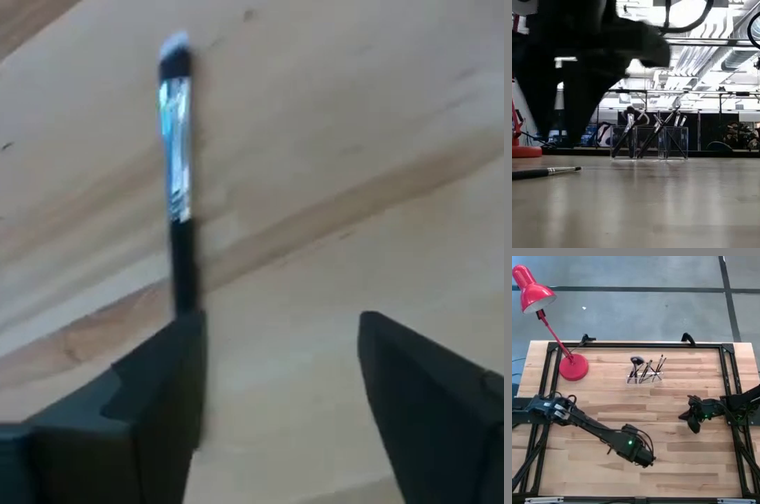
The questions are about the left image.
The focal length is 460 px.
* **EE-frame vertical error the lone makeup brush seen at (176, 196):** Up by 23 mm.
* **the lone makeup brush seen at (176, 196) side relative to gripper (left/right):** Left.
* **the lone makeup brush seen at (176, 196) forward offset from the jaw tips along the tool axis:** 49 mm.
